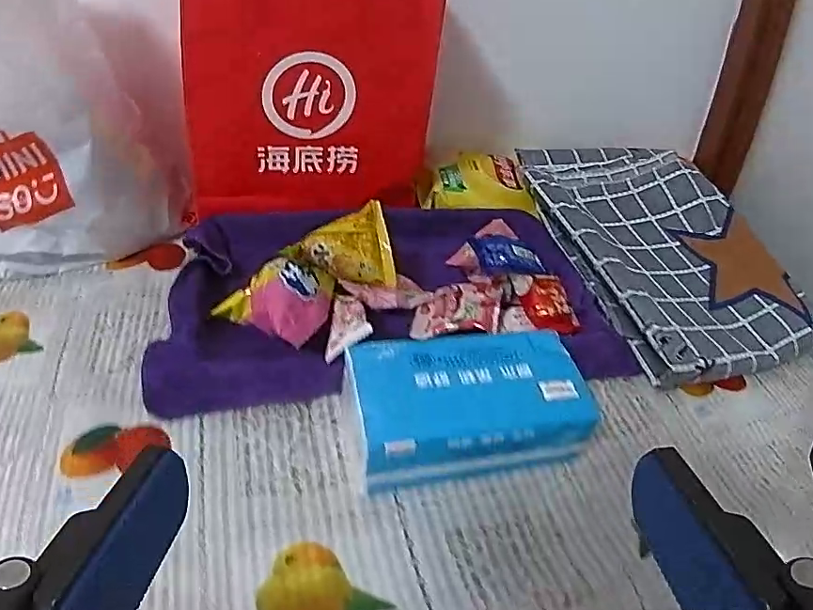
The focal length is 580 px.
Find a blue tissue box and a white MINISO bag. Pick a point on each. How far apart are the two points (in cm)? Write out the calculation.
Blue tissue box: pixel (464, 404), depth: about 34.7 cm
White MINISO bag: pixel (9, 120), depth: about 37.5 cm
Difference across the image: about 41.7 cm
Depth difference = 37.5 - 34.7 = 2.8 cm
Straight-line distance = sqrt(difference across the image^2 + depth difference^2) = sqrt(41.7^2 + 2.8^2) = 41.8 cm
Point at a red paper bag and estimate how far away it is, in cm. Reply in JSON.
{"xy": [307, 61], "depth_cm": 46.8}
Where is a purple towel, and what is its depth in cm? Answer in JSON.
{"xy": [213, 362], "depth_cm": 37.9}
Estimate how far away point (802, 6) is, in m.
0.55
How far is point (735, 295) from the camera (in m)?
0.54
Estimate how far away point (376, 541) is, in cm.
32.6
